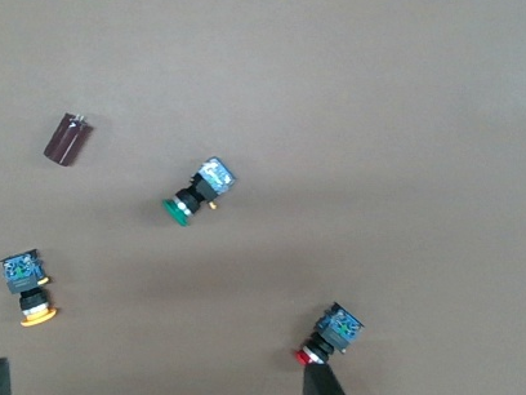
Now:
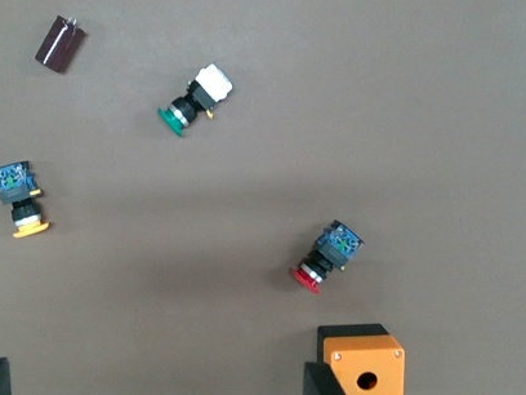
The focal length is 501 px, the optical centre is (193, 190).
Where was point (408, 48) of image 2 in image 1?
[401, 139]
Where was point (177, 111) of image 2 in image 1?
[180, 203]
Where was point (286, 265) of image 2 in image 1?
[289, 346]
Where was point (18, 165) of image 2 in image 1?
[27, 256]
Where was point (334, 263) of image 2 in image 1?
[335, 347]
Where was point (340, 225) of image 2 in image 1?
[341, 308]
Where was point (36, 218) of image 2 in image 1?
[44, 307]
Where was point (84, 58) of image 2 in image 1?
[91, 151]
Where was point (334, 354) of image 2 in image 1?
out of view
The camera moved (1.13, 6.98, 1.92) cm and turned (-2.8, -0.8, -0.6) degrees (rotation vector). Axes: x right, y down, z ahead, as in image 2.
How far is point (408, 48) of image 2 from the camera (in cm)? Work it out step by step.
Match in image 1: (401, 139)
Lens distortion: small
Corrected for the turn = (401, 139) rotated by (2.8, 0.8, 0.6) degrees = (411, 116)
Parallax in y = 116 − 48 = 68 px
Pixels from centre = 116 − 190 = -74 px
Depth = (focal length × move down − pixels from centre × move ahead) ÷ parallax = (501 × 6.98 − (-74) × 1.92) ÷ 68 = (3496.98 − (-142.08)) ÷ 68 = 3639.06 ÷ 68 = 53.5 cm
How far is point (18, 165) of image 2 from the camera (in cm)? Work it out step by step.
Match in image 1: (27, 256)
Lens distortion: small
Corrected for the turn = (27, 256) rotated by (2.8, 0.8, 0.6) degrees = (35, 229)
Parallax in y = 229 − 165 = 64 px
Pixels from centre = 229 − 190 = 39 px
Depth = (focal length × move down − pixels from centre × move ahead) ÷ parallax = (501 × 6.98 − 39 × 1.92) ÷ 64 = (3496.98 − 74.88) ÷ 64 = 3422.1 ÷ 64 = 53.5 cm
